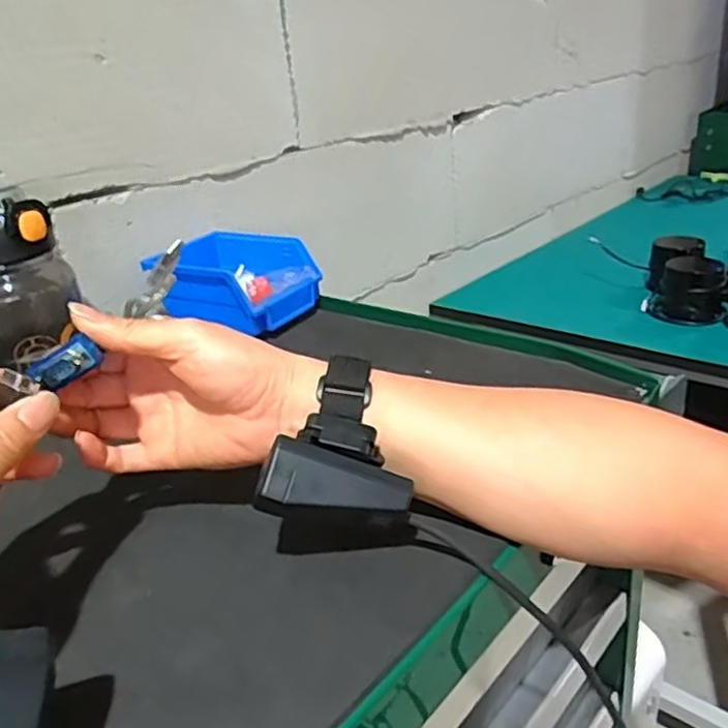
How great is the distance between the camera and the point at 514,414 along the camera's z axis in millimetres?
347

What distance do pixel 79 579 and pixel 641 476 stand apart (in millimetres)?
293

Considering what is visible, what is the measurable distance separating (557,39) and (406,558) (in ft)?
3.726

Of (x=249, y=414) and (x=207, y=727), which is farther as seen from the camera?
(x=249, y=414)

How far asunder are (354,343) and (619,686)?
1.199ft

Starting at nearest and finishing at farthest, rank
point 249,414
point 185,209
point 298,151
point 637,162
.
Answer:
1. point 249,414
2. point 185,209
3. point 298,151
4. point 637,162

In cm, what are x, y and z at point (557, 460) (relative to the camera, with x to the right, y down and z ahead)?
(9.4, 4.7, 33.1)

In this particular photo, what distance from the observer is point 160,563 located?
364mm

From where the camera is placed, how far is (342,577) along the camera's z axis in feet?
1.112

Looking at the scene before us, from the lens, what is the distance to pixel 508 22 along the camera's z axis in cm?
109.3

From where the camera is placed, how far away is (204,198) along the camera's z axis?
725 mm

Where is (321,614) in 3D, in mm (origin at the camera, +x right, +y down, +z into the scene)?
(-20, 117, 317)

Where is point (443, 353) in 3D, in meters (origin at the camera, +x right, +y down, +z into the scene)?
(0.068, -0.009, 0.584)

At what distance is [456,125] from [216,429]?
809mm

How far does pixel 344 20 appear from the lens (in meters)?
0.874

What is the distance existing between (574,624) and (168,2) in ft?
2.174

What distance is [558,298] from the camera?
41.20 inches

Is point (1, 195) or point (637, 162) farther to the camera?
point (637, 162)

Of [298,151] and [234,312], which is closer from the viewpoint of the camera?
[234,312]

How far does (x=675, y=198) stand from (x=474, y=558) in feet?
4.517

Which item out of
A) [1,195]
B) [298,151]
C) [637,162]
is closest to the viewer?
[1,195]

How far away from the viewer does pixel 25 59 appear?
0.581 meters

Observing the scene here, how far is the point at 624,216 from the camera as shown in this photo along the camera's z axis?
1363 mm
